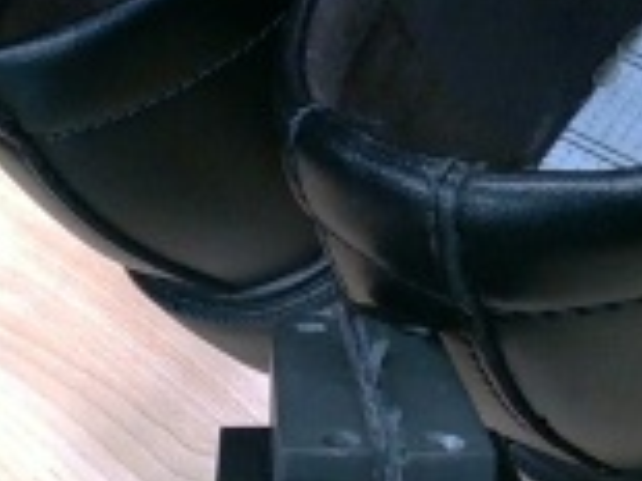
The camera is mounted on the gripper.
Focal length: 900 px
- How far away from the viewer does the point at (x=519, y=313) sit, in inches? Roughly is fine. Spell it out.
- three inches
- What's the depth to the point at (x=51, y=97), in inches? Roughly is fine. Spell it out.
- five inches
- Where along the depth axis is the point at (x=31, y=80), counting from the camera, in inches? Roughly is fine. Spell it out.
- five inches
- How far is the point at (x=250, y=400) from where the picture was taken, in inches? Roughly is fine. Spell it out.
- twelve inches
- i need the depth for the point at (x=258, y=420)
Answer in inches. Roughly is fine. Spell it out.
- twelve inches
